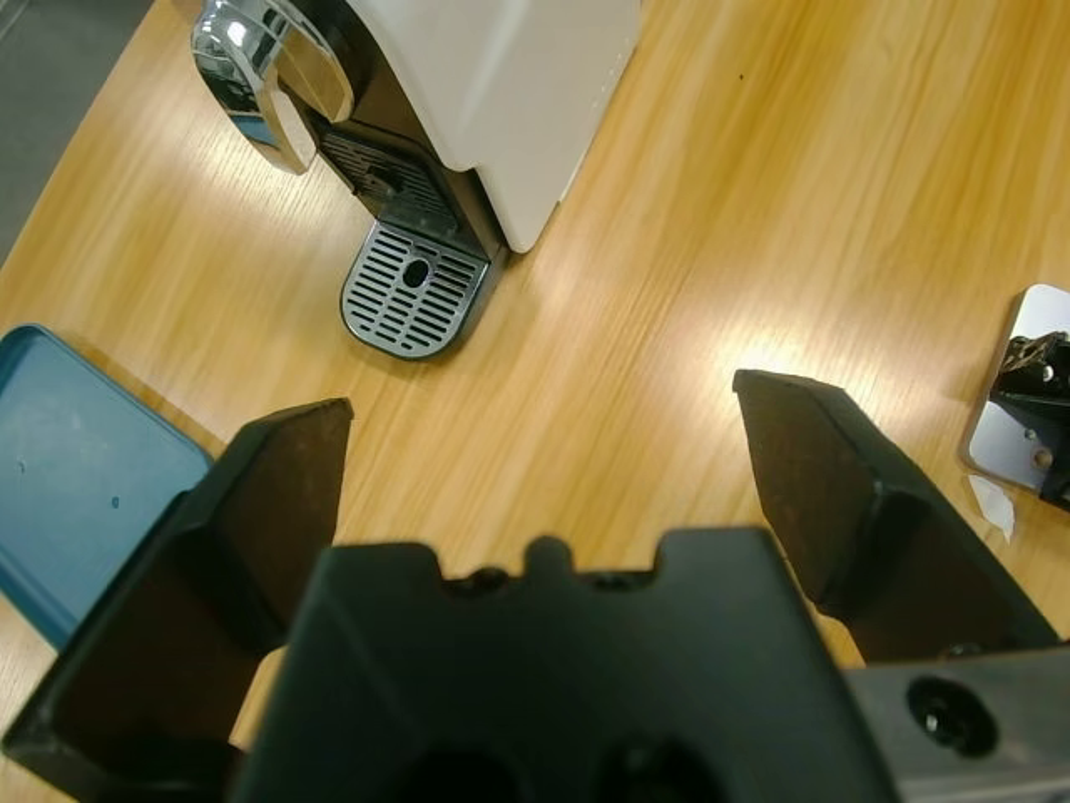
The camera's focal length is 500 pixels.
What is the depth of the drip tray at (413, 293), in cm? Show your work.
True size ~ 7.6 cm
Edge pixels: (384, 351), (433, 239)
Size in pixels = sqrt((433 - 384)**2 + (351 - 239)**2) = 122 px
Depth = focal length * true size / size in pixels = 500 * 7.6 / 122 = 31.1 cm
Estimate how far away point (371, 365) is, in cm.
33.2
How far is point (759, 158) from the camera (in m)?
0.311
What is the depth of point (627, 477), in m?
0.296
